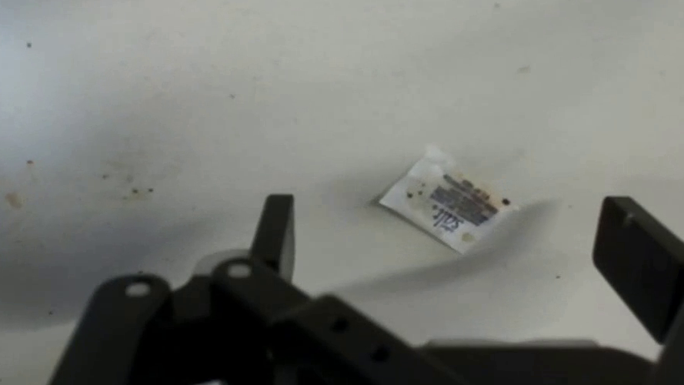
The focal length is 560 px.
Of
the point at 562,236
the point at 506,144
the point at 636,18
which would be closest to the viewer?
the point at 636,18

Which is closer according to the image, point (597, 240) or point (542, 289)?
point (597, 240)

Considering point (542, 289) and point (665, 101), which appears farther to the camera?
point (542, 289)

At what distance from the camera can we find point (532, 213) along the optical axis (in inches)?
7.46

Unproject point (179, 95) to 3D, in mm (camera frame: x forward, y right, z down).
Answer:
(168, -49, -29)

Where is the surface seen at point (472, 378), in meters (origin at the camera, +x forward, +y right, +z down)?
(0.090, 0.020, 0.029)

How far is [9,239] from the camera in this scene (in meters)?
0.21

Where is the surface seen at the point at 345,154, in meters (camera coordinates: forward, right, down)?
(0.178, 0.001, -0.012)

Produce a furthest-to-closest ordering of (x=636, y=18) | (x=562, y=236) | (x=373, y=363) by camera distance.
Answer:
(x=562, y=236), (x=636, y=18), (x=373, y=363)

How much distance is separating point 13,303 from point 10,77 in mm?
105

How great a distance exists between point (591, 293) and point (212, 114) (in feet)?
0.49

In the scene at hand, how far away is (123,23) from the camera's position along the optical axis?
0.16 meters

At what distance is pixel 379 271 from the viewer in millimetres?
209

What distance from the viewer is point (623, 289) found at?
5.80 inches

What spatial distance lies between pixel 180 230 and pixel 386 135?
82 mm

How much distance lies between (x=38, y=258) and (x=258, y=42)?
0.409ft

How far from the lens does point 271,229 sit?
5.42 inches

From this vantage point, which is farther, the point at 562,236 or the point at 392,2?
the point at 562,236

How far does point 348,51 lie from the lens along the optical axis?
0.518 feet

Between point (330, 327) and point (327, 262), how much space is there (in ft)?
0.38

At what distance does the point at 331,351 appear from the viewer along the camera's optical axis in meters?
0.09

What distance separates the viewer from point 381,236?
0.650 ft

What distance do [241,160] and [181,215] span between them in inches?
1.30
